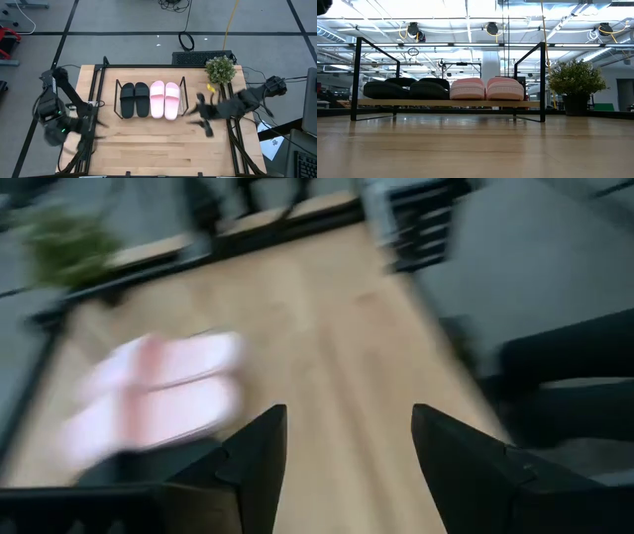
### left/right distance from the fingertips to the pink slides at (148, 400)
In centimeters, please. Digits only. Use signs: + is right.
-24.9

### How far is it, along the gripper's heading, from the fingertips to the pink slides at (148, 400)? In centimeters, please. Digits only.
30.0

